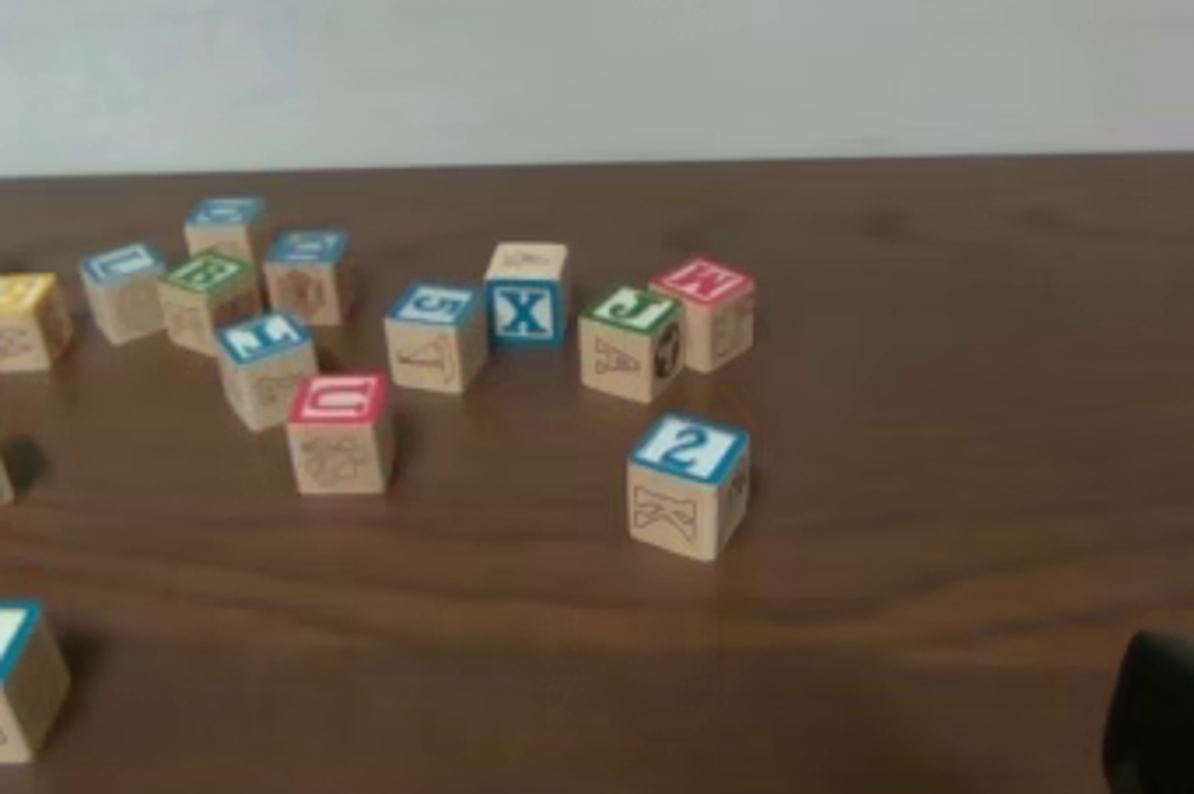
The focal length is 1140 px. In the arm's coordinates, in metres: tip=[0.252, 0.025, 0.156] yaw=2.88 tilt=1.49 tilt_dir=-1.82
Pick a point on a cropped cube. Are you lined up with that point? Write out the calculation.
Cropped cube: at (439, 341)
Going straight down, the gripper lands: below the image
Offset right in the image ≈ -0.040 m
Offset up in the image ≈ 0.305 m
Image right, in the arm's axes = (cos(yaw), sin(yaw)) = (cos(2.88), sin(2.88)) = (-0.966, 0.259)
Image up, in the arm's axes = (-sin(yaw), cos(yaw)) = (-0.259, -0.966)
Move = offset right · image right + offset up · image up = -0.040 · (-0.966, 0.259) + 0.305 · (-0.259, -0.966) = (-0.040, -0.305) m
Target = tip + move = (0.252, 0.025) + (-0.040, -0.305) = (0.212, -0.280) m
Distance to move = √((-0.040)² + (-0.305)²) = 0.308 m
Lined up (within 0.02 m)? 0.308 ≥ 0.02, so no
